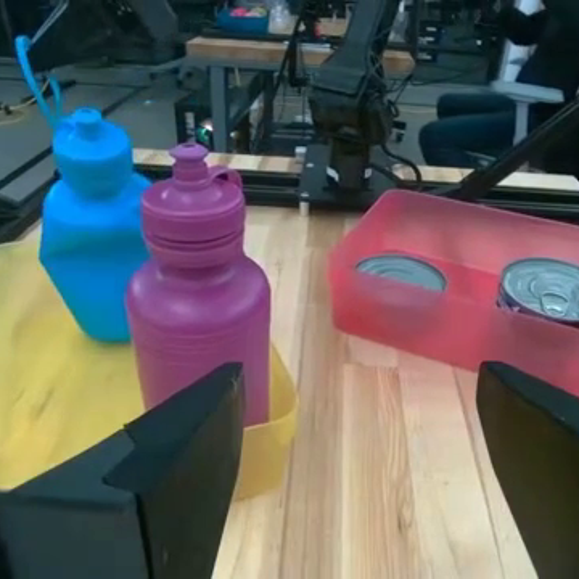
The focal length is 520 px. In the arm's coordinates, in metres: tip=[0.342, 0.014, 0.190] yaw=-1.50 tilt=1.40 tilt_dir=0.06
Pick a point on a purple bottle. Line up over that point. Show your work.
Purple bottle: pixel (200, 287)
Where the gripper would land: below the picture
Error right in the picture ~ -0.065 m
Error up in the picture ~ 0.125 m
Picture right, in the arm's axes = (cos(yaw), sin(yaw)) = (cos(-1.50), sin(-1.50)) = (0.071, -0.997)
Picture up, in the arm's axes = (-sin(yaw), cos(yaw)) = (0.997, 0.071)
Move = error right * picture right + error up * picture up = -0.065 * (0.071, -0.997) + 0.125 * (0.997, 0.071) = (0.120, 0.074) m
New position = tip + move = (0.342, 0.014) + (0.120, 0.074) = (0.462, 0.088) m
Distance to move = sqrt(0.120**2 + 0.074**2) = 0.141 m
Already lined up (within 0.02 m)? 0.141 >= 0.02, so no
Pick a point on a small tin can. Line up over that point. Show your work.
Small tin can: pixel (550, 290)
Where the gripper would land: below the picture
Error right in the picture ~ 0.172 m
Error up in the picture ~ 0.268 m
Picture right, in the arm's axes = (cos(yaw), sin(yaw)) = (cos(-1.50), sin(-1.50)) = (0.071, -0.997)
Picture up, in the arm's axes = (-sin(yaw), cos(yaw)) = (0.997, 0.071)
Move = error right * picture right + error up * picture up = 0.172 * (0.071, -0.997) + 0.268 * (0.997, 0.071) = (0.279, -0.152) m
New position = tip + move = (0.342, 0.014) + (0.279, -0.152) = (0.621, -0.138) m
Distance to move = sqrt(0.279**2 + (-0.152)**2) = 0.318 m
Already lined up (within 0.02 m)? 0.318 >= 0.02, so no
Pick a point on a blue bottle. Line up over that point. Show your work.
Blue bottle: pixel (92, 243)
Where the gripper would land: below the picture
Error right in the picture ~ -0.164 m
Error up in the picture ~ 0.236 m
Picture right, in the arm's axes = (cos(yaw), sin(yaw)) = (cos(-1.50), sin(-1.50)) = (0.071, -0.997)
Picture up, in the arm's axes = (-sin(yaw), cos(yaw)) = (0.997, 0.071)
Move = error right * picture right + error up * picture up = -0.164 * (0.071, -0.997) + 0.236 * (0.997, 0.071) = (0.224, 0.180) m
New position = tip + move = (0.342, 0.014) + (0.224, 0.180) = (0.566, 0.194) m
Distance to move = sqrt(0.224**2 + 0.180**2) = 0.287 m
Already lined up (within 0.02 m)? 0.287 >= 0.02, so no
